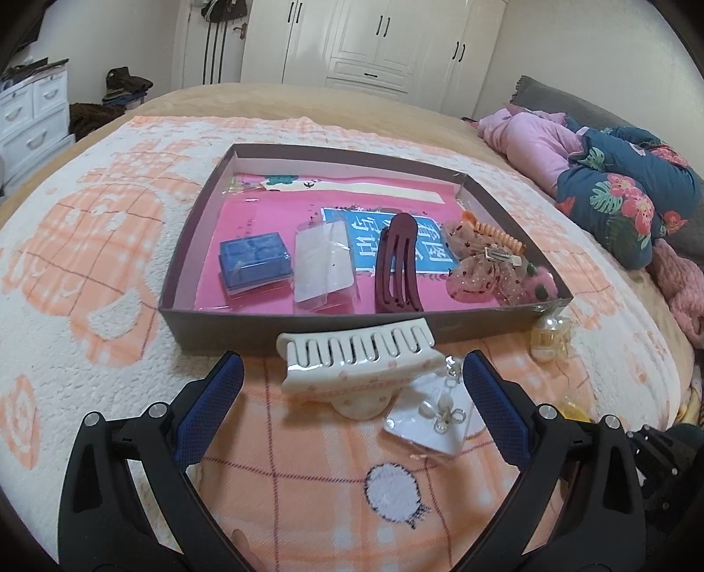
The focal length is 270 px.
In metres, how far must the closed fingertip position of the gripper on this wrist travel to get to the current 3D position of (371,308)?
0.05

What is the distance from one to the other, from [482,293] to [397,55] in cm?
268.7

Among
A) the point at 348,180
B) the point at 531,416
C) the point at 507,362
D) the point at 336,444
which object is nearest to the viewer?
the point at 531,416

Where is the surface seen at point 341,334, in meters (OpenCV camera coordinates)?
(-0.005, 0.024, 0.120)

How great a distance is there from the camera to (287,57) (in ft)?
5.75

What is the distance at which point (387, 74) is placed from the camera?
6.513ft

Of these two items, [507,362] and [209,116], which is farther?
[209,116]

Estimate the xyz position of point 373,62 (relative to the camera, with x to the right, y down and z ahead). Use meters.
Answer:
(0.201, -1.998, 1.894)

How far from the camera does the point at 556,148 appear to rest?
1.985 feet

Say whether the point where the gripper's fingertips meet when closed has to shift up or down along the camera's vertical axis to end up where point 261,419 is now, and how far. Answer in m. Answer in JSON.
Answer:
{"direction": "down", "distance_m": 0.030}

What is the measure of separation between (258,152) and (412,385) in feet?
0.89

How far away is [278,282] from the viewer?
16.9 cm

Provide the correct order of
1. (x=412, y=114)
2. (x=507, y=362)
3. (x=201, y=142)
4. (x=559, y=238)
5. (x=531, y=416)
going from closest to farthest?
1. (x=531, y=416)
2. (x=507, y=362)
3. (x=201, y=142)
4. (x=559, y=238)
5. (x=412, y=114)

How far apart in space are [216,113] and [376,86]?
2.21 metres

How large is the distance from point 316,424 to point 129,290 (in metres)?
0.15

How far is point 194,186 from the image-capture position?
241 mm

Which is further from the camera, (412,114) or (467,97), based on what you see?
(467,97)

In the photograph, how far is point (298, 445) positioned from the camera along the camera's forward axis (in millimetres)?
105

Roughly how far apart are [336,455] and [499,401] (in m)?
0.07

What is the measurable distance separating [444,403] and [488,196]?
272mm

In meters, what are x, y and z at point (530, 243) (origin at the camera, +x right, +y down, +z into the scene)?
(0.186, -0.039, 0.236)

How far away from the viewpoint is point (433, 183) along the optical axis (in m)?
0.33

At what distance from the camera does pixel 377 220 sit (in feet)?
0.82

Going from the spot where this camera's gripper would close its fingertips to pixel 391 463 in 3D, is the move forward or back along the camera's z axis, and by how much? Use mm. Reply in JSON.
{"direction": "back", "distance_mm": 24}

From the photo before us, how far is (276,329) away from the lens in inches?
4.71

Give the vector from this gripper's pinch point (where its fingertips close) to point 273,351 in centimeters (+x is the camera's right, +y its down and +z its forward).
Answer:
(-4.1, 0.2, 0.4)

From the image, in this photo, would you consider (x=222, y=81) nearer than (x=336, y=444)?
No
